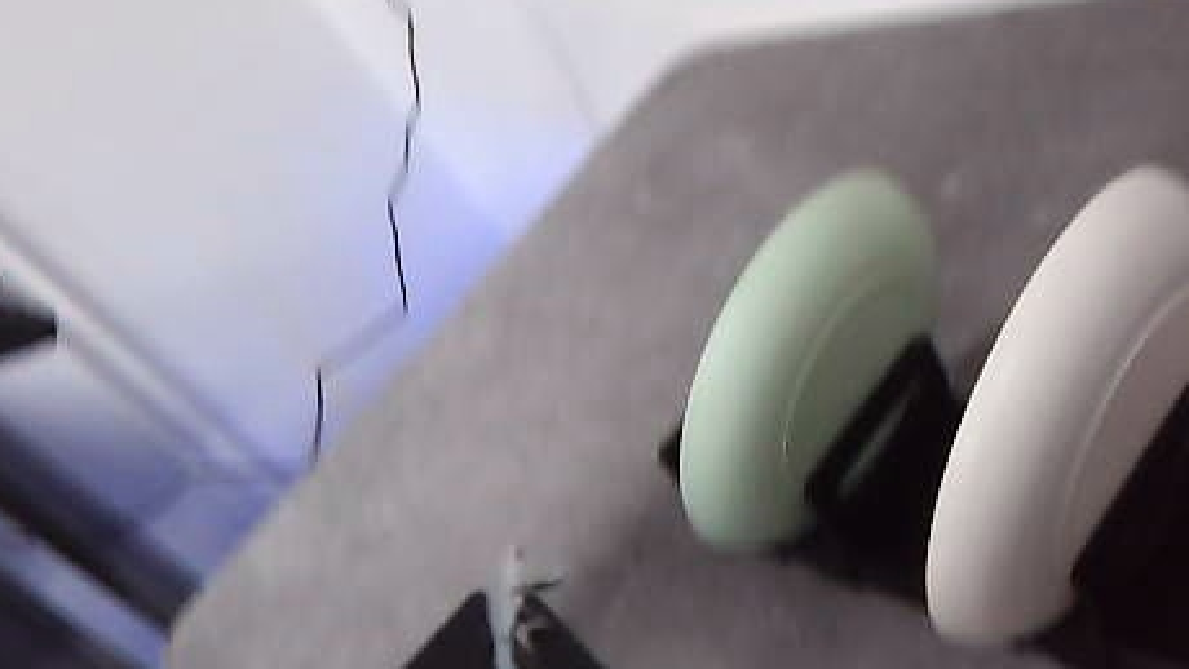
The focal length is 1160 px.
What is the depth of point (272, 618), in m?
0.892
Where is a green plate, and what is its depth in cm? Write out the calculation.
Location: (833, 295)
Opposite edges: (693, 528), (903, 193)
Size in the image = √((903 − 693)² + (528 − 193)²) = 395 px
Real size ≈ 18.3 cm
Depth = focal length × real size / size in the image = 1160 × 18.3 / 395 = 53.7 cm
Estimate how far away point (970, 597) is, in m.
0.428
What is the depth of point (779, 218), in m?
0.857
